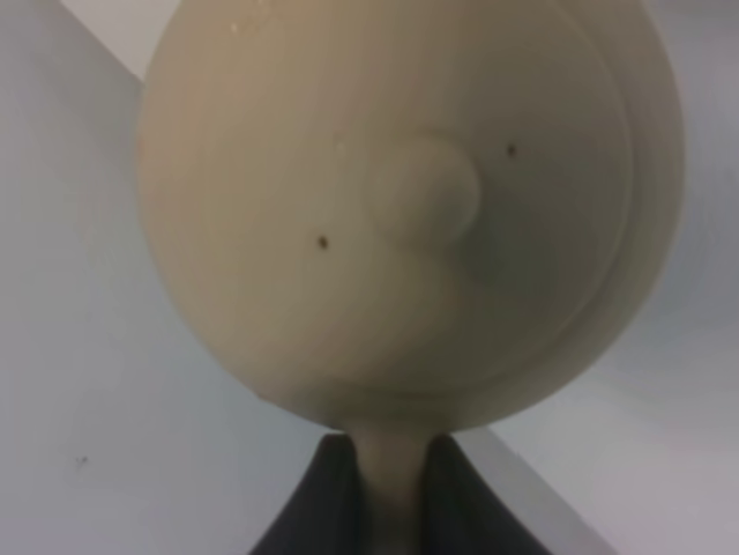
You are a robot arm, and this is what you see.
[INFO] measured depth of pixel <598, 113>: 10 centimeters
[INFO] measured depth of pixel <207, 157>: 10 centimeters
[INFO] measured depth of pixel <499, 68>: 10 centimeters
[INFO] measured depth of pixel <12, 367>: 25 centimeters
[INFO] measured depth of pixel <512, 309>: 10 centimeters
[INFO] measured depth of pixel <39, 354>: 26 centimeters
